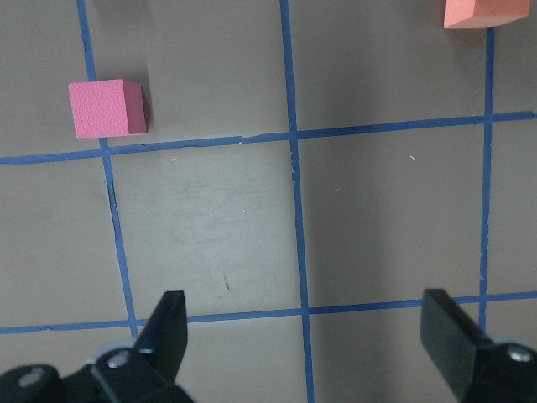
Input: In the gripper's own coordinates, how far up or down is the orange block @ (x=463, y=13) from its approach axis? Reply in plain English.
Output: The up/down move of the end effector in its own frame that lines it up with the orange block @ (x=463, y=13) is 18.0 centimeters up.
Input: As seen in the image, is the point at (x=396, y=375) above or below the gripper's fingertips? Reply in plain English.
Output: In the image, the point at (x=396, y=375) is below the gripper's fingertips.
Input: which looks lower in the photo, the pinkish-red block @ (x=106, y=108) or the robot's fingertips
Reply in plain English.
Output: The robot's fingertips are lower in the photo.
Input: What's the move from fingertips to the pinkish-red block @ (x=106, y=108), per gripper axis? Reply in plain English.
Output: Approximately 20.3 centimeters to the left, 8.1 centimeters up and 28.9 centimeters forward.
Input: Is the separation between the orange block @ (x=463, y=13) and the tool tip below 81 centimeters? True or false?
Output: True.
